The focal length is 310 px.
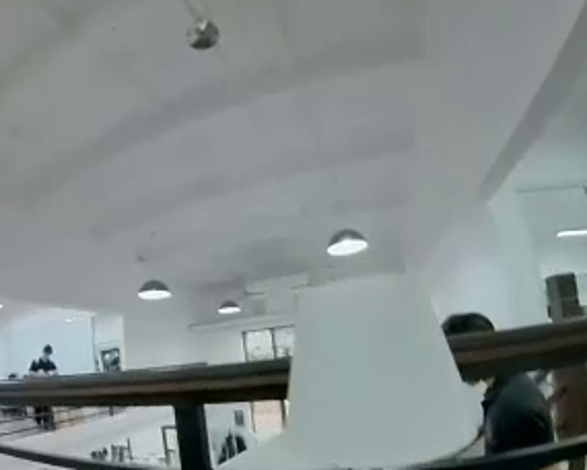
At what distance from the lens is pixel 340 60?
10.188 ft

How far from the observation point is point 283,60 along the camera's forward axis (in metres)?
3.046

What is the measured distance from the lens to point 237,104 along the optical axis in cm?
347.0

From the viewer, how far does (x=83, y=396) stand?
0.586 metres

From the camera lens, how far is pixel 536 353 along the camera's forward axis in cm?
42.3
